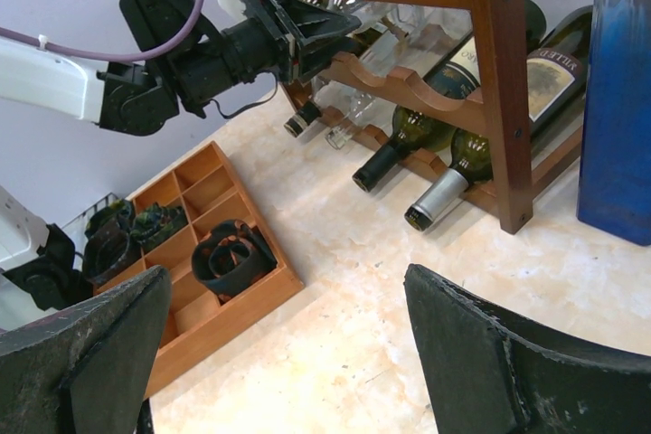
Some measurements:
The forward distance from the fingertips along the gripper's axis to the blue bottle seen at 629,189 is 126 mm.
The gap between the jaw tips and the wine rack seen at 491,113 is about 224 mm.
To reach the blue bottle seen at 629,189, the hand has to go right.
